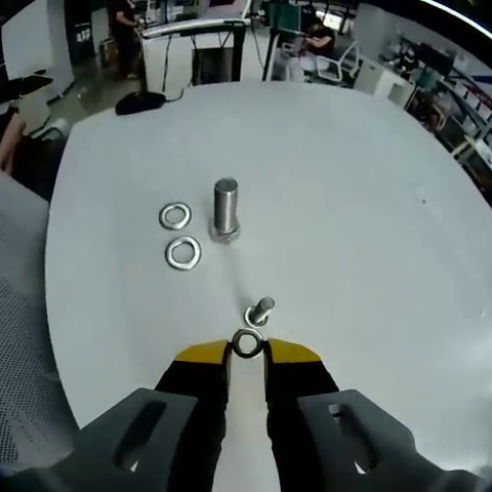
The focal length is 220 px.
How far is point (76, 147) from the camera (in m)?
0.294
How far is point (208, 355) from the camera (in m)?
0.089
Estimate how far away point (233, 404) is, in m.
0.145
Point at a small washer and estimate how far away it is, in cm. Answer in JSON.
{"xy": [185, 240], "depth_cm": 21.5}
